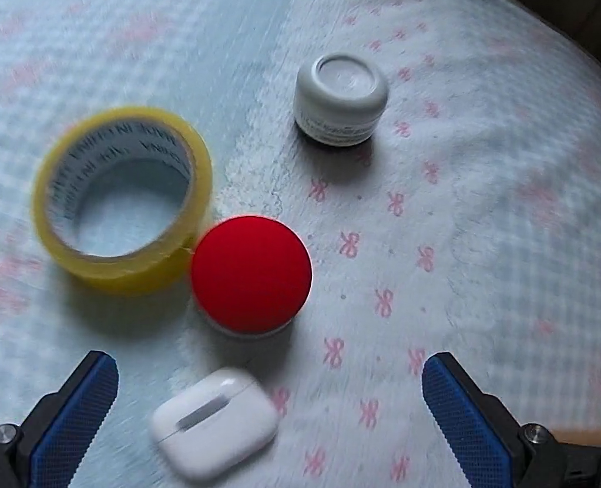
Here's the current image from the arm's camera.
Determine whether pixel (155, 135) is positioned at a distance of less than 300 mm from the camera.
yes
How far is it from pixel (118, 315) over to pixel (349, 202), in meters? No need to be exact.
Looks like 0.14 m.
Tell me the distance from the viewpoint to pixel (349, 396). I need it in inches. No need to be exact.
Roughly 7 in.
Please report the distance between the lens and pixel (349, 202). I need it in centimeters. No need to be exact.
20 cm from the camera.
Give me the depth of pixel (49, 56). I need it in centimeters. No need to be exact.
Maybe 21 cm.
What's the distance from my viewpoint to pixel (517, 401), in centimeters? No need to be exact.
18 cm.
